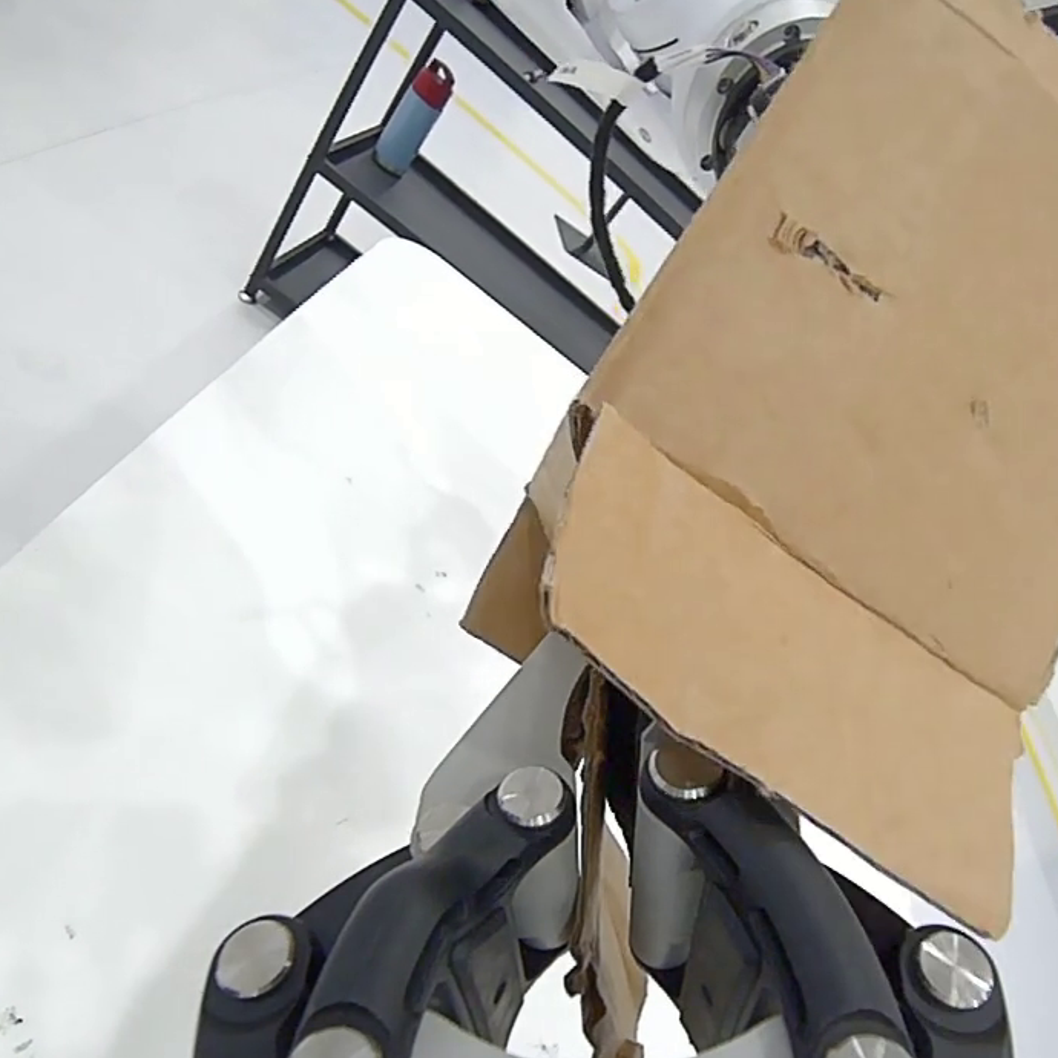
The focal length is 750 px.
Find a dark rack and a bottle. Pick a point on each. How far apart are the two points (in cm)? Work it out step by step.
Dark rack: pixel (387, 204), depth ≈ 121.0 cm
Bottle: pixel (419, 115), depth ≈ 126.1 cm
Difference in the image plane ≈ 18.9 cm
Depth difference = 126.1 − 121.0 = 5.1 cm
Distance = √(difference in the image plane² + depth difference²) = √(18.9² + 5.1²) = 19.6 cm
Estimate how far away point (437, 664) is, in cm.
39.0
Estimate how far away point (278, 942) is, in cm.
7.6
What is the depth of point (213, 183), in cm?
138.2
